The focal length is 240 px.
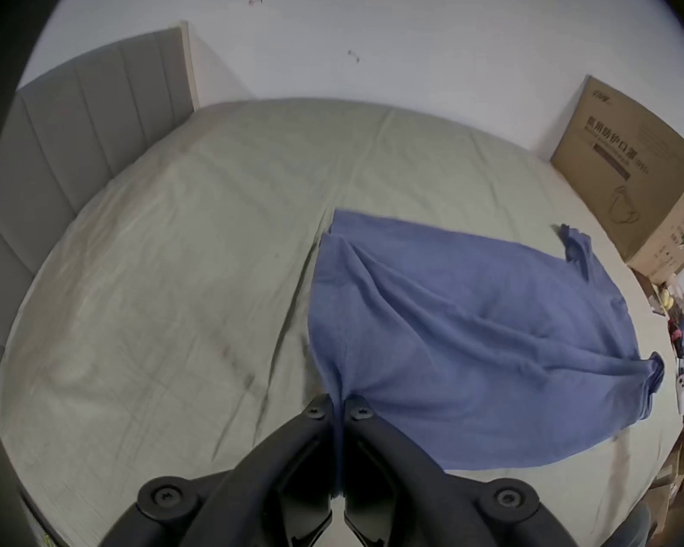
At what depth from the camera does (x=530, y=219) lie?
390mm

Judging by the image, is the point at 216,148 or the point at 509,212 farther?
the point at 216,148

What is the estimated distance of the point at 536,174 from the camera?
58.2cm

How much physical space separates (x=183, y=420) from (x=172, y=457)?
3.7 cm

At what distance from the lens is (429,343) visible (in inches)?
8.32

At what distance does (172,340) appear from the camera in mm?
198

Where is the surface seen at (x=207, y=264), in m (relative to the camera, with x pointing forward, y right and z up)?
(0.256, -0.155, 0.012)

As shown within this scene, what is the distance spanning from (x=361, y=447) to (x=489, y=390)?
0.187 metres

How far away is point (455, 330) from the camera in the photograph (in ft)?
0.720

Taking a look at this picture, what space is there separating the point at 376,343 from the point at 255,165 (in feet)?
1.207

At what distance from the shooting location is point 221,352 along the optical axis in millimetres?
198

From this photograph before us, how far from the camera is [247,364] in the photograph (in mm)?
195

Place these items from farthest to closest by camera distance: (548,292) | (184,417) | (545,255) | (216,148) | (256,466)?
(216,148), (545,255), (548,292), (184,417), (256,466)

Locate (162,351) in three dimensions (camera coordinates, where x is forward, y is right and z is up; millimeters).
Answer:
(189, -177, -74)

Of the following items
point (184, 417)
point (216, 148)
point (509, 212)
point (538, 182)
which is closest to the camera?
point (184, 417)

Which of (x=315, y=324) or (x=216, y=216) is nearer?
(x=315, y=324)

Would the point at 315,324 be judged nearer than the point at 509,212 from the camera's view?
Yes

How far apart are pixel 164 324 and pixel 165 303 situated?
2.6 cm

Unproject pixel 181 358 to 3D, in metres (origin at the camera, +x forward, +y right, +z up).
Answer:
(0.188, -0.151, -0.078)

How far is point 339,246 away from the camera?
275 millimetres

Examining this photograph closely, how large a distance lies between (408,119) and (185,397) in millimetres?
826

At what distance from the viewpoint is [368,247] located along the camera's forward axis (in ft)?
0.907

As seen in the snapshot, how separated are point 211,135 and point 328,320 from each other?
1.864 ft
